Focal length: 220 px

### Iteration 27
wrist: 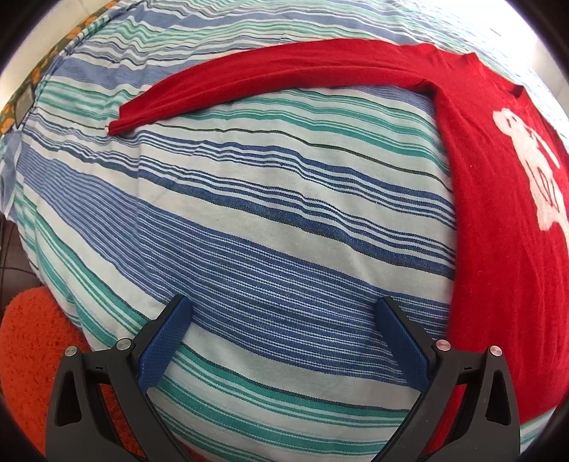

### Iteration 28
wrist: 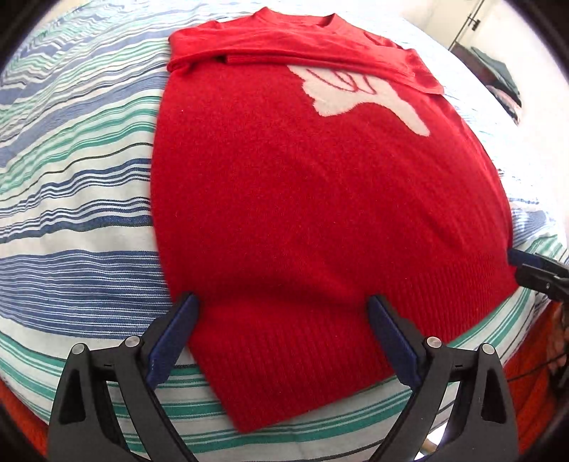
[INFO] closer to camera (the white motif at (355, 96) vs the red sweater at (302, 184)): The red sweater.
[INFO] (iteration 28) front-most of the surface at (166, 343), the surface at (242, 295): The surface at (166, 343).
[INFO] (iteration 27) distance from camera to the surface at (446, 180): 11.2 cm.
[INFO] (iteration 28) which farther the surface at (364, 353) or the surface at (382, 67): The surface at (382, 67).
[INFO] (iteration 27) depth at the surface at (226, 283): 10.3 cm.
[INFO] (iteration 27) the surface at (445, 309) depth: 8.8 cm.
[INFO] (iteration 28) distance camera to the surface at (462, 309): 10.0 cm.
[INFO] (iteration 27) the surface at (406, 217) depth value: 10.7 cm.
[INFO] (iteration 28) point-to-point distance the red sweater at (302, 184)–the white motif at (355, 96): 11.8 cm.
